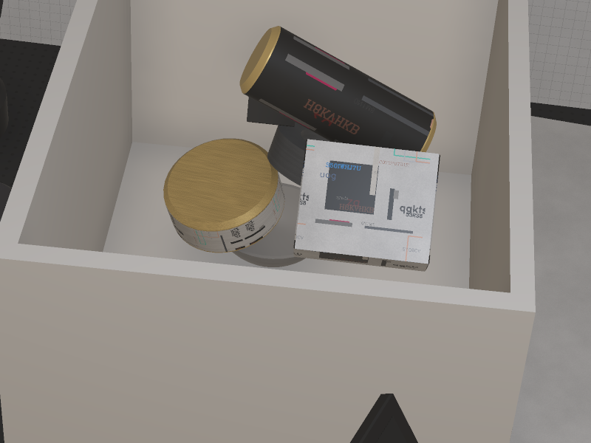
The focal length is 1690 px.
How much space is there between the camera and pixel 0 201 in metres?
1.10

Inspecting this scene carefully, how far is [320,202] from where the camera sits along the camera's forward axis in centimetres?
114.0

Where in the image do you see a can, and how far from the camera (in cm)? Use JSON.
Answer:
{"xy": [224, 195], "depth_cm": 121.5}

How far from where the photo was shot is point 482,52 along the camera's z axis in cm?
127.5

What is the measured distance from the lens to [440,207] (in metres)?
1.32

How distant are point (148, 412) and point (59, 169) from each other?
6.42 inches

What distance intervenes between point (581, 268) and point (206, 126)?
314mm

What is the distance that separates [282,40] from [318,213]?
0.12 meters

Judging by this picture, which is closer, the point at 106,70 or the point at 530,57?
the point at 106,70

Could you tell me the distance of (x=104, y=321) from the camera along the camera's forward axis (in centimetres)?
95.1

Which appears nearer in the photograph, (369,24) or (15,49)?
(369,24)

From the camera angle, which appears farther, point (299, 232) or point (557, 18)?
point (557, 18)

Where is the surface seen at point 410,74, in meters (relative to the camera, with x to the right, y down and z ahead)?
(0.088, -0.112, 1.294)

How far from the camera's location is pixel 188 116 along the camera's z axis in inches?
52.73

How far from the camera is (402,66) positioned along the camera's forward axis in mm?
1290

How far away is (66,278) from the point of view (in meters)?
0.93

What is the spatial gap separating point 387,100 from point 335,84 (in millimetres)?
40

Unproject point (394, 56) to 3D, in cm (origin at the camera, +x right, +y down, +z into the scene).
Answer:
(7.5, -12.5, 128.5)
